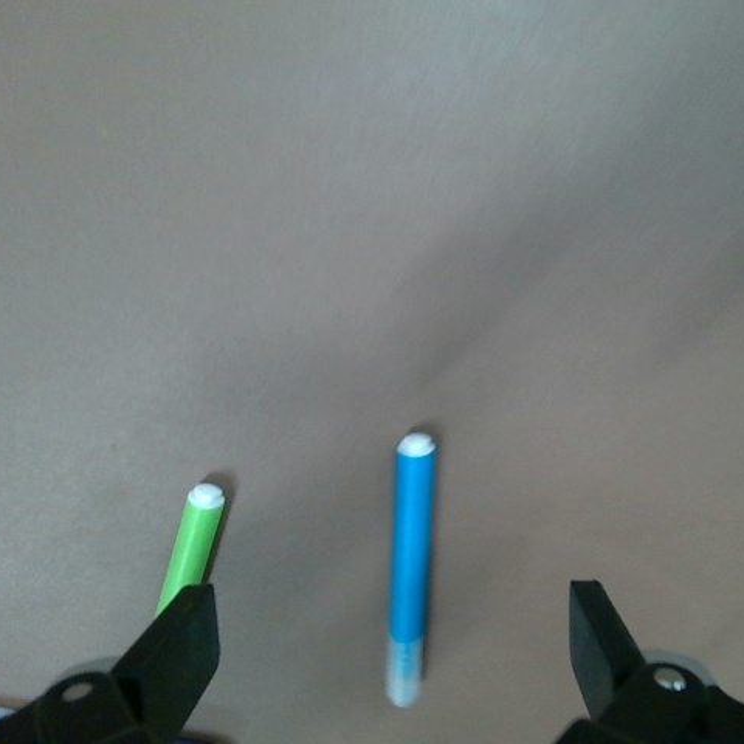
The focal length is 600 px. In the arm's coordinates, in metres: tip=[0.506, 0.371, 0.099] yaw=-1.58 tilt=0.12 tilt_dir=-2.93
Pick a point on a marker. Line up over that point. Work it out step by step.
Marker: pixel (417, 450)
Spot straight below the gripper: (399, 470)
Gap right in the image ≈ 0.008 m
Gap up in the image ≈ 0.008 m
Image right, in the arm's axes = (cos(yaw), sin(yaw)) = (cos(-1.58), sin(-1.58)) = (-0.009, -1.000)
Image up, in the arm's axes = (-sin(yaw), cos(yaw)) = (1.000, -0.009)
Move = gap right × image right + gap up × image up = 0.008 × (-0.009, -1.000) + 0.008 × (1.000, -0.009) = (0.008, -0.008) m
Goal = tip + move = (0.506, 0.371) + (0.008, -0.008) = (0.514, 0.363) m
Distance to move = √(0.008² + (-0.008)²) = 0.011 m
Lined up to begin with (within 0.02 m)? 0.011 < 0.02, so yes
